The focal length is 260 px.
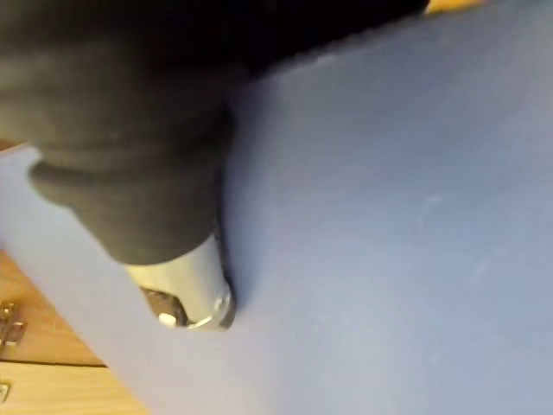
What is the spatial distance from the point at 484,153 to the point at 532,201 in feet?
0.053

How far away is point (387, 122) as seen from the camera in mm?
70

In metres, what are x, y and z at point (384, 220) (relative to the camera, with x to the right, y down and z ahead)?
(0.039, 0.001, 0.088)

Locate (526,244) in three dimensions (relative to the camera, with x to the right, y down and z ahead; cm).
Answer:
(7.2, 0.8, 7.2)

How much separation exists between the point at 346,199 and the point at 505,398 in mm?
144

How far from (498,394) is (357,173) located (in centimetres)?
14.8

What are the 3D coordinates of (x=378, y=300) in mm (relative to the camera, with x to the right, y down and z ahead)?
(55, 42, 131)

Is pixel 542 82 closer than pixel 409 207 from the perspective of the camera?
Yes

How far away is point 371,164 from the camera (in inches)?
3.07

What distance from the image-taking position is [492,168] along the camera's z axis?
65 millimetres

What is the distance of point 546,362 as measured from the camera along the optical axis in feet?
0.348

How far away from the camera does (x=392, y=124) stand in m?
0.070

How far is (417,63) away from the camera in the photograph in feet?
0.203

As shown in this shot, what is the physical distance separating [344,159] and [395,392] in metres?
0.160

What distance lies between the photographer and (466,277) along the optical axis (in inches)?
3.94

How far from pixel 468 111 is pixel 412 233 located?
0.036 metres

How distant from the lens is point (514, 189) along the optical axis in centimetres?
6.4

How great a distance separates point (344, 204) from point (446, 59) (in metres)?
0.051

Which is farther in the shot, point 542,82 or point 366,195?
point 366,195

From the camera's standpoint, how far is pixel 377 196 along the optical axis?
0.082 meters
